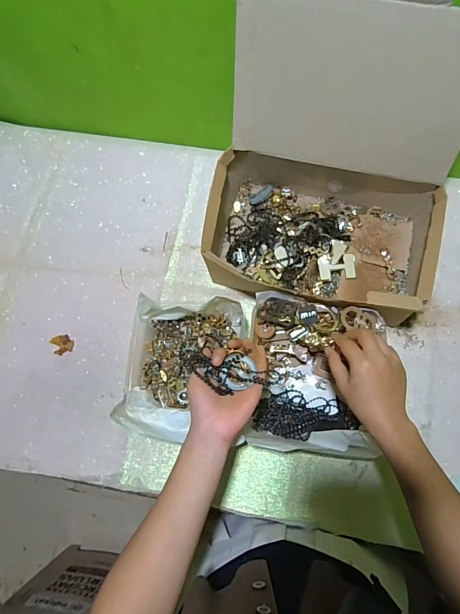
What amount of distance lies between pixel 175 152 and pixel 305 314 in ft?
1.36

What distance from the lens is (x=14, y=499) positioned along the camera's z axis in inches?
48.06

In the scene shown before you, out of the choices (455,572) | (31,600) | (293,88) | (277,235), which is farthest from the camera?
(31,600)

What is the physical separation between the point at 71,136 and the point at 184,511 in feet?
2.27

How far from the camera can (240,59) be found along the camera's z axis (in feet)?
1.55

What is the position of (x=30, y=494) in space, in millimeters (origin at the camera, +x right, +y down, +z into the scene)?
(-645, 616, 1212)

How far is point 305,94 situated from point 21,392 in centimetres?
61.3

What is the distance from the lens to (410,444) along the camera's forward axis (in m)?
0.36

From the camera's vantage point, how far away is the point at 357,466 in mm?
495

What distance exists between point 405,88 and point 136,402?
53.2cm

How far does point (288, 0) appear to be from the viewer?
417 millimetres

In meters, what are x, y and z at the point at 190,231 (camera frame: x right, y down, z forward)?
(-0.066, -0.131, 0.641)

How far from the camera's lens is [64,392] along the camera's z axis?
1.931ft

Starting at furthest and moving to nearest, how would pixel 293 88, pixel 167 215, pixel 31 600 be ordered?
pixel 31 600
pixel 167 215
pixel 293 88

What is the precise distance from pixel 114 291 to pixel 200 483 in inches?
14.51

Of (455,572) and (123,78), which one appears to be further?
(123,78)

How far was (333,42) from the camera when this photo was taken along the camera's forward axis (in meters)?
0.43

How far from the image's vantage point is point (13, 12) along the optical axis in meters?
0.54

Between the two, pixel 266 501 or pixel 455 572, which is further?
pixel 266 501

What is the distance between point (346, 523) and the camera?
0.48 m

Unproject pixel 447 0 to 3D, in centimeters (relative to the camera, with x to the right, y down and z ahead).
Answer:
(23.4, -32.6, 36.9)

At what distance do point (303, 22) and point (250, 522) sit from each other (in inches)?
25.92
